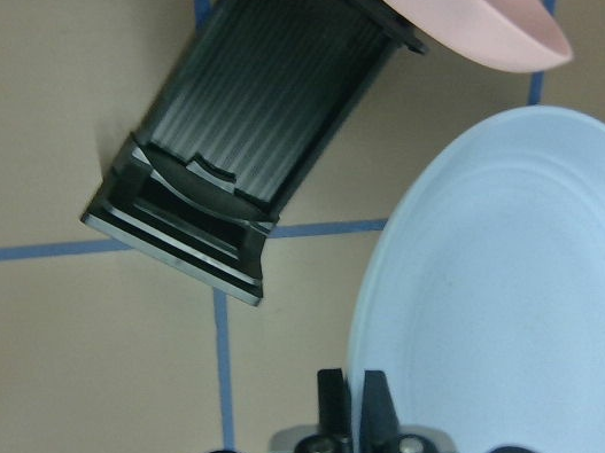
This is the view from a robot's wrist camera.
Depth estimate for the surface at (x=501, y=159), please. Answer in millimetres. 189mm
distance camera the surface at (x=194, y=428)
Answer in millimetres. 448mm
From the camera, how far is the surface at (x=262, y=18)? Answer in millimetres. 327mm
